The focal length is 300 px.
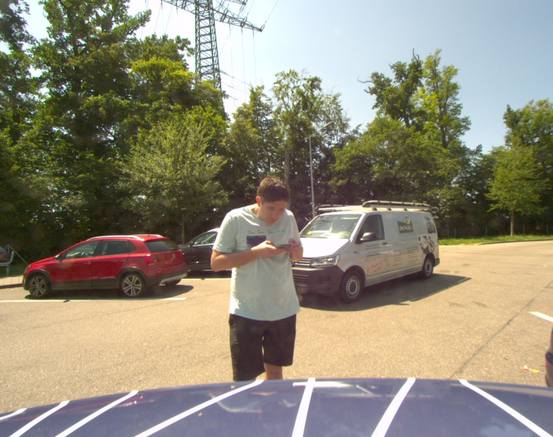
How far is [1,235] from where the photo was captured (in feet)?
64.8

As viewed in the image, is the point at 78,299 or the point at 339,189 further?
the point at 339,189

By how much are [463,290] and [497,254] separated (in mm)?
9413

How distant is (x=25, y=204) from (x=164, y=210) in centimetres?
560

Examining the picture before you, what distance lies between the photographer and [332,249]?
5.90 m

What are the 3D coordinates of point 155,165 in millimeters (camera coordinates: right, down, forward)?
(-6696, -2998, 18136)

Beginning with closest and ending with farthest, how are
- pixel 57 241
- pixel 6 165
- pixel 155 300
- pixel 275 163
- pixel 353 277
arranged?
1. pixel 353 277
2. pixel 155 300
3. pixel 6 165
4. pixel 57 241
5. pixel 275 163

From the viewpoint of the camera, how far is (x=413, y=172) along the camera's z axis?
84.4ft

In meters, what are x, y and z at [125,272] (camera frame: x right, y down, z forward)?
(-3.39, 1.26, 7.26)

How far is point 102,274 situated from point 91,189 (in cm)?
1617

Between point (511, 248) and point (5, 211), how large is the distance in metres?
25.5

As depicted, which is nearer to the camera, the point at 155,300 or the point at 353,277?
the point at 353,277

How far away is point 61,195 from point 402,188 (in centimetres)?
2860

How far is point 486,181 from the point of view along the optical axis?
3175cm

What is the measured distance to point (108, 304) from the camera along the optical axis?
7423mm

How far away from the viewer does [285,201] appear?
2719 cm

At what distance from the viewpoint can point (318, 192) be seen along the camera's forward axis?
2806 centimetres

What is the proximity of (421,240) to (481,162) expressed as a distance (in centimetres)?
4249

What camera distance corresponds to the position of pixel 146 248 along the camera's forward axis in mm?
7607

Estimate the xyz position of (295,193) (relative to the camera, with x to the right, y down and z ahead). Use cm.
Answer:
(209, -238, 2836)

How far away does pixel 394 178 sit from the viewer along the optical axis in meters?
28.5

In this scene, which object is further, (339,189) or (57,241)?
(339,189)

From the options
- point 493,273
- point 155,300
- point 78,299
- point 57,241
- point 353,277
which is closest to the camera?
point 353,277
